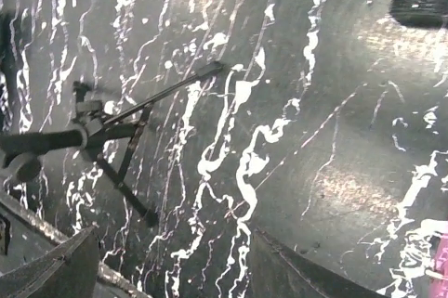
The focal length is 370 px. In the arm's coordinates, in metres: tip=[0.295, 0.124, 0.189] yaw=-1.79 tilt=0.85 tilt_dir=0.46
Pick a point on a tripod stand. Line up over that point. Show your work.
Tripod stand: pixel (14, 153)
Spot straight below the gripper: (305, 170)
Error right in the picture: about -0.145 m
Error up in the picture: about 0.018 m
Picture right, in the arm's axes = (cos(yaw), sin(yaw)) = (cos(-1.79), sin(-1.79)) = (-0.217, -0.976)
Picture up, in the arm's axes = (-sin(yaw), cos(yaw)) = (0.976, -0.217)
Move = error right * picture right + error up * picture up = -0.145 * (-0.217, -0.976) + 0.018 * (0.976, -0.217) = (0.049, 0.138) m
New position = tip + move = (0.295, 0.124) + (0.049, 0.138) = (0.344, 0.262) m
Distance to move = sqrt(0.049^2 + 0.138^2) = 0.146 m
Lined up before moving (within 0.02 m)? 0.146 >= 0.02, so no
